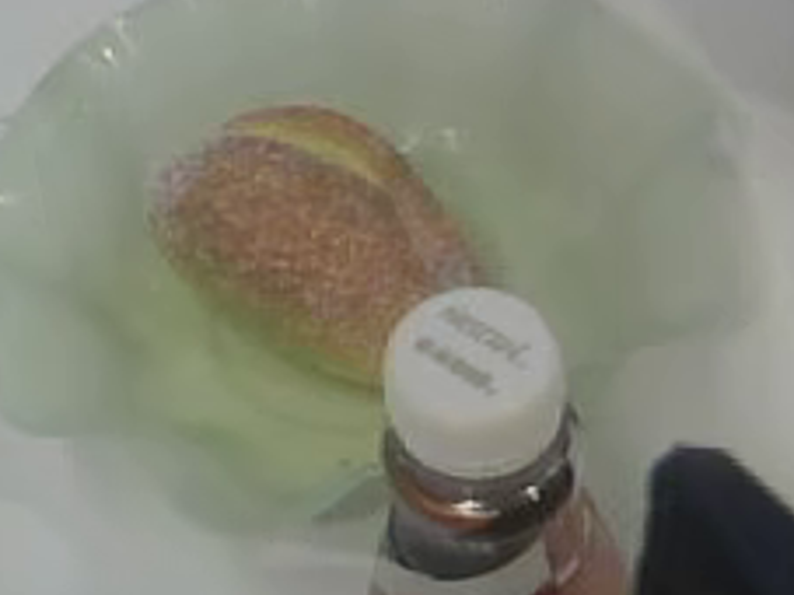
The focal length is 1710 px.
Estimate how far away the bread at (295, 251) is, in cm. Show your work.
Real size ≈ 6.3 cm
Edge pixels: (236, 309), (397, 154)
Size in pixels = √((397 - 236)² + (309 - 154)²) = 223 px
Distance from the camera = focal length × real size / size in pixels = 1710 × 6.3 / 223 = 48.3 cm
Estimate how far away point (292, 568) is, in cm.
46.6
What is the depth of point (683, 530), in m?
0.106
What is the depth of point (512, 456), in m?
0.305
